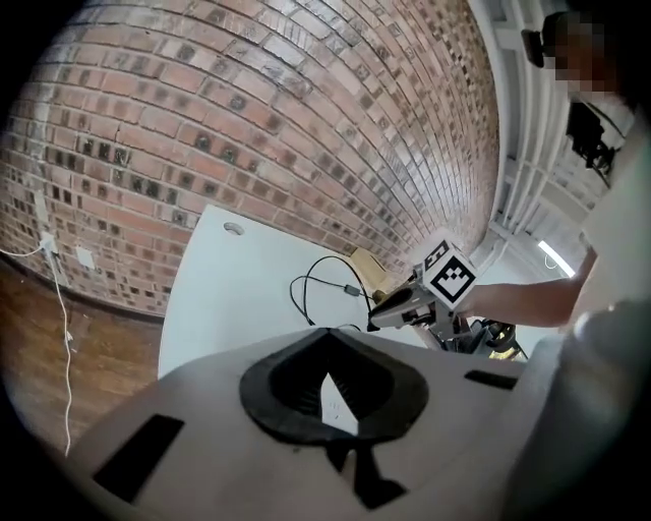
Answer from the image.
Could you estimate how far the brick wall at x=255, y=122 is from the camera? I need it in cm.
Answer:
Maybe 30.2 centimetres.
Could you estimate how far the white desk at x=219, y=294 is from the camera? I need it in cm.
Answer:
Maybe 22.1 centimetres.
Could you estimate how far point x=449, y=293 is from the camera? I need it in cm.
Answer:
Maybe 18.1 centimetres.
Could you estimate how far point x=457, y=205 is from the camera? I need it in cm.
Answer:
Maybe 100.1 centimetres.
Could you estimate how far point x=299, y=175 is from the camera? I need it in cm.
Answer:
Maybe 45.2 centimetres.
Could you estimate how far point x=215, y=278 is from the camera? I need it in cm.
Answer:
Maybe 23.7 centimetres.
